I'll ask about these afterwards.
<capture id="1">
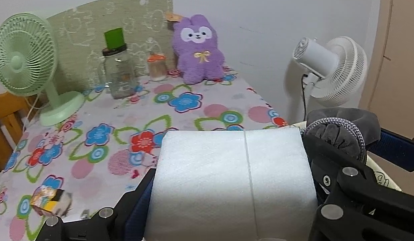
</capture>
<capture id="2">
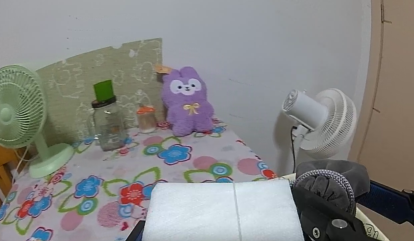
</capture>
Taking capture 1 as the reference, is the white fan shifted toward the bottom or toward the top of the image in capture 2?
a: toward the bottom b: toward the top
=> a
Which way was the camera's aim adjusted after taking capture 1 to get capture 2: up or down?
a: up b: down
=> a
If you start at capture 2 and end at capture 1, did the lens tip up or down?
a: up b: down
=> b
